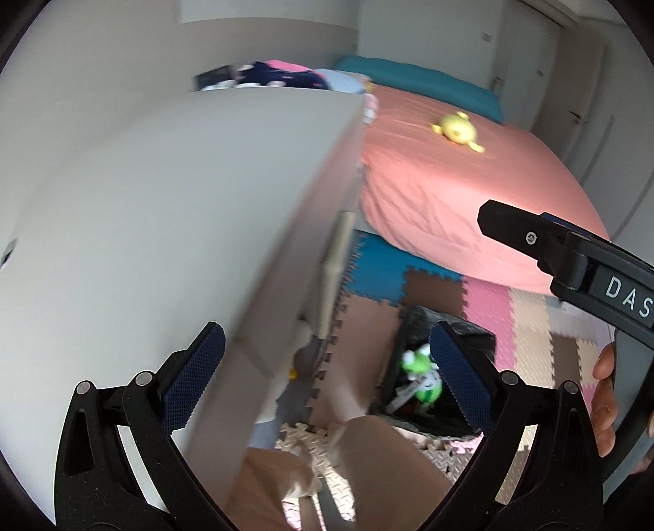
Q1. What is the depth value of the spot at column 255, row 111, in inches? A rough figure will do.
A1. 13 inches.

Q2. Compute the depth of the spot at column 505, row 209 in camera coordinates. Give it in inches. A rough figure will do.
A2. 4 inches.

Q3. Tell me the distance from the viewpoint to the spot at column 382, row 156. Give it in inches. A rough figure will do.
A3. 32 inches.

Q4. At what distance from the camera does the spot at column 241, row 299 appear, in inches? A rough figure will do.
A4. 6 inches.

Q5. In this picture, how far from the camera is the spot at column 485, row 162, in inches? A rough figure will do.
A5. 35 inches.

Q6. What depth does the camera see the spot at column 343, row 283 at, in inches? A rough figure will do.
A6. 41 inches.

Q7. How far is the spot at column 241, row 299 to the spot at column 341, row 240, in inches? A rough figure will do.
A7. 18 inches.

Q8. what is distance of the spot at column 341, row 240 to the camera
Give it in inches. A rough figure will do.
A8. 23 inches.

